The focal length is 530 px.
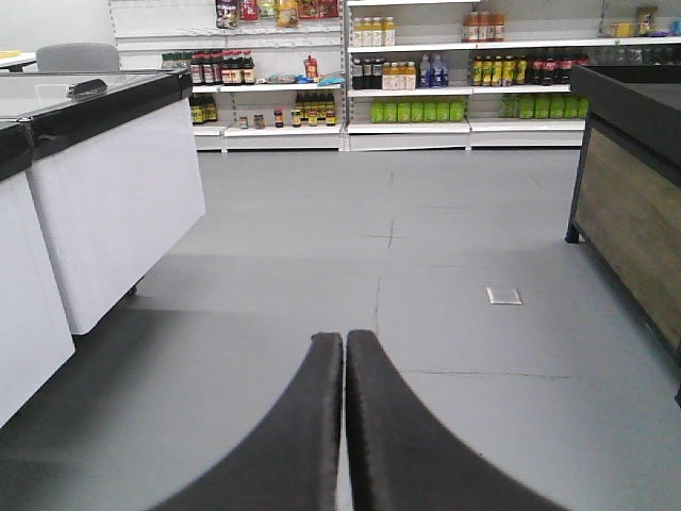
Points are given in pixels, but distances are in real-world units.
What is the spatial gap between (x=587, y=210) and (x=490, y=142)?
176.0 cm

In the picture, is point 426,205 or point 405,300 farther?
point 426,205

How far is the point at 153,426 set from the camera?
4.689 ft

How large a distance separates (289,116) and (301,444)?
4247 millimetres

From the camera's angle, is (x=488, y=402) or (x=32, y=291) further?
(x=488, y=402)

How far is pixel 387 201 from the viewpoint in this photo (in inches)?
115.79

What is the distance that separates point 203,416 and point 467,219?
5.535 feet

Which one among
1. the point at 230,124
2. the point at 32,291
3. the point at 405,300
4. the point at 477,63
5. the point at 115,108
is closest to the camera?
the point at 32,291

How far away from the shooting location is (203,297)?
204.6 cm

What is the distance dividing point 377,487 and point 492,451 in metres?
1.396

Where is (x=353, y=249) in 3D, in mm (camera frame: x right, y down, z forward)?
(66, 53, 2391)

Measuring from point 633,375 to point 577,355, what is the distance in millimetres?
159

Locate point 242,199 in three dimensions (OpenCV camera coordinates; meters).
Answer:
(-0.569, -0.226, 3.074)

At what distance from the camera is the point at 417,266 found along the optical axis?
7.279ft

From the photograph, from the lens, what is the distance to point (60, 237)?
1.160 meters

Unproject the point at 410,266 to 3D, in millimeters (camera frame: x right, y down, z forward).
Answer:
(300, 121, 2221)

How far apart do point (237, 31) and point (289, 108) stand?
682 millimetres

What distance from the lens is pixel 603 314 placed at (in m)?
1.839

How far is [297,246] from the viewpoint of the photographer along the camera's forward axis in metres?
2.449

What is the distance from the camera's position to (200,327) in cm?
185.5

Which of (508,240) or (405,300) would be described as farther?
(508,240)

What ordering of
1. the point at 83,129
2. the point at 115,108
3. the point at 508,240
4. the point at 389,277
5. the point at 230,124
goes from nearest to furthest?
1. the point at 83,129
2. the point at 115,108
3. the point at 389,277
4. the point at 508,240
5. the point at 230,124

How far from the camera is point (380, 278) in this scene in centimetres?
213.5
